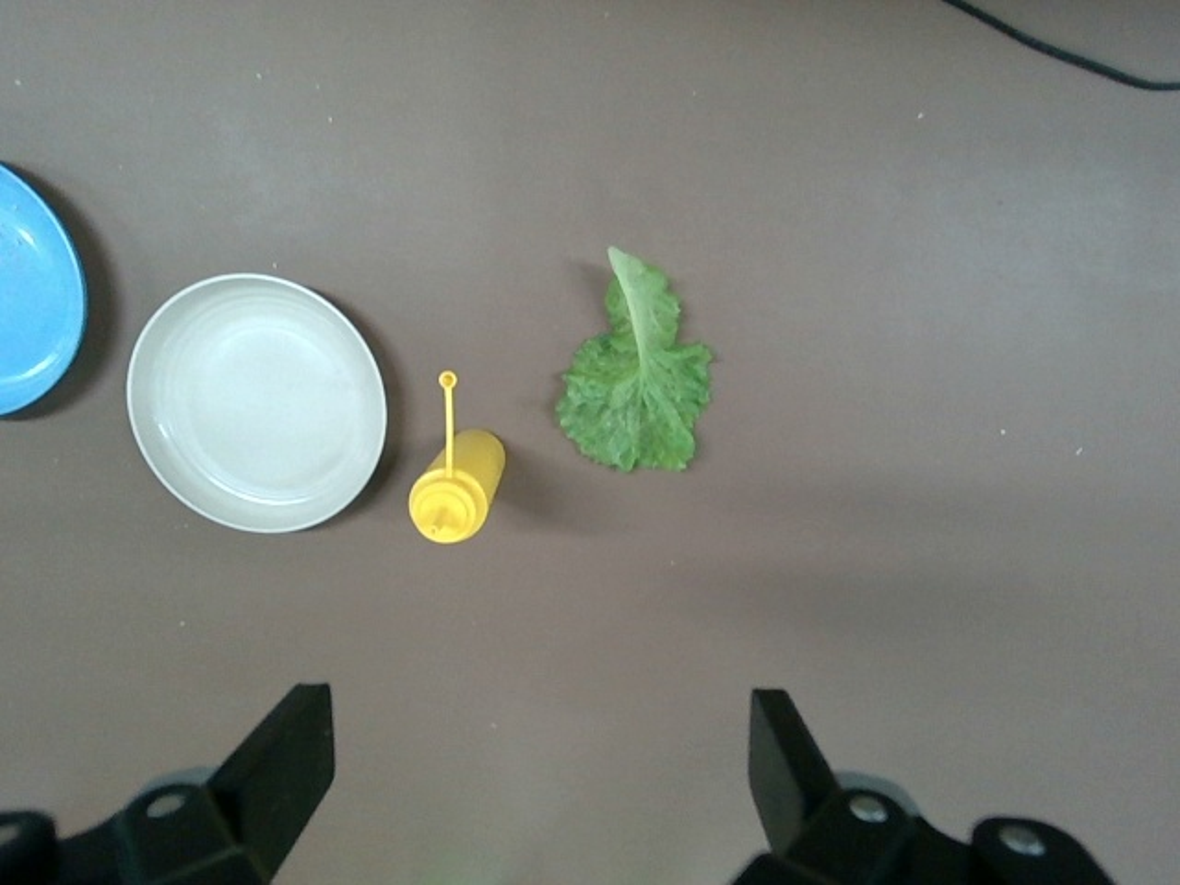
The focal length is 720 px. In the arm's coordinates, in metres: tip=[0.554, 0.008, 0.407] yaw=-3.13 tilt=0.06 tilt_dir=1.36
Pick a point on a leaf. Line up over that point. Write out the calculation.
Leaf: at (633, 401)
Going straight down, the gripper lands at: (582, 433)
Gap right in the picture ≈ 0.038 m
Gap up in the picture ≈ 0.027 m
Picture right, in the arm's axes = (cos(yaw), sin(yaw)) = (cos(-3.13), sin(-3.13)) = (-1.000, -0.012)
Picture up, in the arm's axes = (-sin(yaw), cos(yaw)) = (0.012, -1.000)
Move = gap right × picture right + gap up × picture up = 0.038 × (-1.000, -0.012) + 0.027 × (0.012, -1.000) = (-0.038, -0.027) m
Goal = tip + move = (0.554, 0.008) + (-0.038, -0.027) = (0.516, -0.019) m
Distance to move = √((-0.038)² + (-0.027)²) = 0.047 m
Already lined up (within 0.02 m)? 0.047 ≥ 0.02, so no
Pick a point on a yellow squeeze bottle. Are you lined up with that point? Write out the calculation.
Yellow squeeze bottle: at (452, 496)
Going straight down, the gripper lands at: (582, 433)
Gap right in the picture ≈ -0.074 m
Gap up in the picture ≈ -0.015 m
Picture right, in the arm's axes = (cos(yaw), sin(yaw)) = (cos(-3.13), sin(-3.13)) = (-1.000, -0.012)
Picture up, in the arm's axes = (-sin(yaw), cos(yaw)) = (0.012, -1.000)
Move = gap right × picture right + gap up × picture up = -0.074 × (-1.000, -0.012) + (-0.015) × (0.012, -1.000) = (0.074, 0.016) m
Goal = tip + move = (0.554, 0.008) + (0.074, 0.016) = (0.628, 0.024) m
Distance to move = √(0.074² + 0.016²) = 0.076 m
Lined up (within 0.02 m)? 0.076 ≥ 0.02, so no
